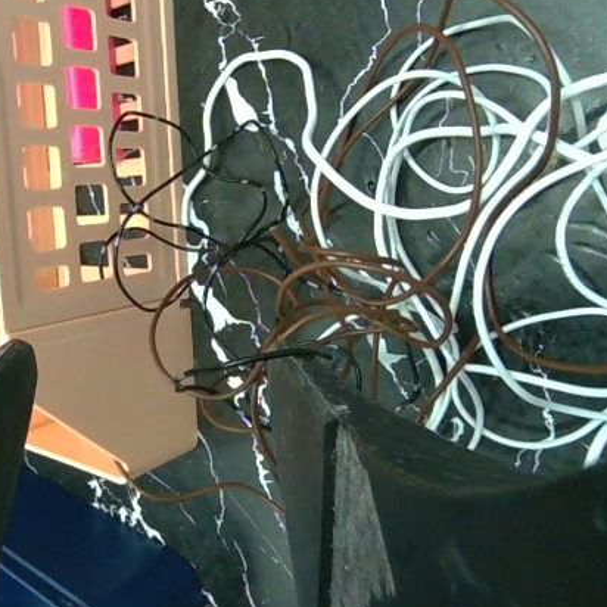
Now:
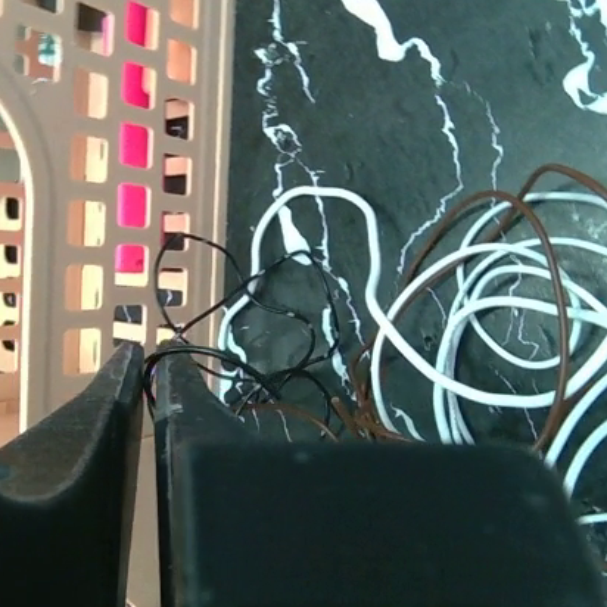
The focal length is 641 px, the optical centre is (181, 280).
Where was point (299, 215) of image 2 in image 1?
[245, 85]
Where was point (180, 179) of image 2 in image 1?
[130, 64]
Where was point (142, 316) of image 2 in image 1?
[103, 197]
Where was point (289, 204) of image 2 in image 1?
[234, 74]
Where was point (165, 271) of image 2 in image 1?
[124, 155]
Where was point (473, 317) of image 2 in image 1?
[407, 153]
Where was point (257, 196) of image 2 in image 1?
[204, 73]
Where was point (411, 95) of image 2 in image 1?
out of view
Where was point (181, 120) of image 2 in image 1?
[126, 6]
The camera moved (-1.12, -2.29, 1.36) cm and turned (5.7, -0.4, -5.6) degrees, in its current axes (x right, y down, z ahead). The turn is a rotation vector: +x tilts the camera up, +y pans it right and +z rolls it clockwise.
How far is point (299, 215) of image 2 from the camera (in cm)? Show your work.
In image 1: (245, 85)
Lens distortion: small
Without the rotation = (245, 85) rotated by (-5.7, 0.4, 5.6) degrees = (263, 160)
Parallax in y = 160 - 215 = -55 px
Pixels from centre = 160 - 280 = -120 px
Depth = (focal length * move down - pixels from centre * move ahead) / parallax = (641 * (-2.29) - (-120) * 1.36) / (-55) = (-1467.89 - (-163.2)) / (-55) = -1304.69 / (-55) = 23.7 cm
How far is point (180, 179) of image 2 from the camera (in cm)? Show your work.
In image 1: (130, 64)
Lens distortion: small
Without the rotation = (130, 64) rotated by (-5.7, 0.4, 5.6) degrees = (154, 129)
Parallax in y = 129 - 179 = -50 px
Pixels from centre = 129 - 280 = -151 px
Depth = (focal length * move down - pixels from centre * move ahead) / parallax = (641 * (-2.29) - (-151) * 1.36) / (-50) = (-1467.89 - (-205.36)) / (-50) = -1262.53 / (-50) = 25.3 cm
